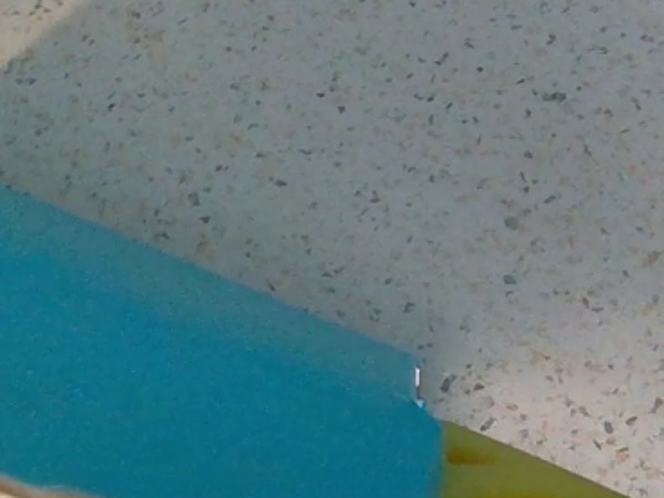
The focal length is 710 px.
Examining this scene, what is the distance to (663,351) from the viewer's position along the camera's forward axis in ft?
0.661

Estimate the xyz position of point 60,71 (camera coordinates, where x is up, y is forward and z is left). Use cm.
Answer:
(6.1, 24.6, 9.3)

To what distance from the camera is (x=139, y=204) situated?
0.765 feet

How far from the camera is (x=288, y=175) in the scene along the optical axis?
228 mm

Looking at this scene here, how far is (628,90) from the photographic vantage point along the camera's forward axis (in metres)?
0.216

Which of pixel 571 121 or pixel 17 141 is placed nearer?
pixel 571 121

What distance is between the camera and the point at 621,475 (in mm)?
198

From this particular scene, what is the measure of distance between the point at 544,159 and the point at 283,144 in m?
0.084

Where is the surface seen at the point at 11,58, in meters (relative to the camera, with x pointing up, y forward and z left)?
(0.066, 0.250, 0.110)

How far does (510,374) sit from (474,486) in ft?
0.457

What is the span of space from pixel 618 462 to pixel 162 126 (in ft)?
0.575

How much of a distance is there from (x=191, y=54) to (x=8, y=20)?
0.069m

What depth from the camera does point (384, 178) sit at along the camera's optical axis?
0.223m

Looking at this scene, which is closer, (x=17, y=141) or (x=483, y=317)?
(x=483, y=317)

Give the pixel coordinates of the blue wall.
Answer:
(128, 416)

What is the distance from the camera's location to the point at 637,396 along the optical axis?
0.201 m

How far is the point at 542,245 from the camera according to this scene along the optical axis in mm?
212
